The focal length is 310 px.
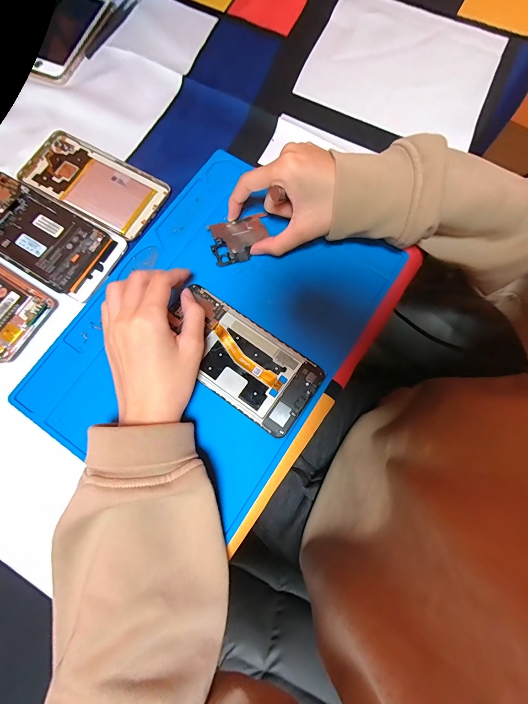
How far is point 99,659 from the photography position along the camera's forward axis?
7.23 inches

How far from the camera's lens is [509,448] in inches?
10.43

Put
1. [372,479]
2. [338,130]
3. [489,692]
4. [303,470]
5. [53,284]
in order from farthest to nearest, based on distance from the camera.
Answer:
[303,470], [372,479], [338,130], [53,284], [489,692]

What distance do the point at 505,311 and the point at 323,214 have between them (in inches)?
11.23

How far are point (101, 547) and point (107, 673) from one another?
0.065m

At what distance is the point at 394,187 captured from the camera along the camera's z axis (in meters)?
0.255

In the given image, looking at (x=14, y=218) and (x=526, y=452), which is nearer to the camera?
(x=526, y=452)

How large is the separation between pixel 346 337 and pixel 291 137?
9.09 inches

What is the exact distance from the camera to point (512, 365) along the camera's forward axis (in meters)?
0.437

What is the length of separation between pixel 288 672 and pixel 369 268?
0.519m

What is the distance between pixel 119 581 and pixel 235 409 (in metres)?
0.136

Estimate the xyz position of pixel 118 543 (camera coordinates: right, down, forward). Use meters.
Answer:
(-0.095, 0.125, 0.203)

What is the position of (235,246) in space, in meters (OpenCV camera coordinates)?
(-0.027, -0.103, 0.303)

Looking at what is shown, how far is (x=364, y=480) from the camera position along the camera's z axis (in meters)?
0.399

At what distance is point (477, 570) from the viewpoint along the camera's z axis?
210mm

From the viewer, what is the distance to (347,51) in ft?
1.203

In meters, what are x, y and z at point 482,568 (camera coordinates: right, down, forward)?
(0.147, 0.145, 0.209)

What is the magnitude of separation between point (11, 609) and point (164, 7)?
64.6 centimetres

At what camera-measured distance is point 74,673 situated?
0.187m

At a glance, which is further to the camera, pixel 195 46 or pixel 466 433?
pixel 195 46

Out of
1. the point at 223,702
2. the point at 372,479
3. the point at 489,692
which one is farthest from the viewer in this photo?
the point at 372,479

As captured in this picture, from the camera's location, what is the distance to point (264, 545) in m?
0.511

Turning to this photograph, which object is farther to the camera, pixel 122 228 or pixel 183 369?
pixel 122 228
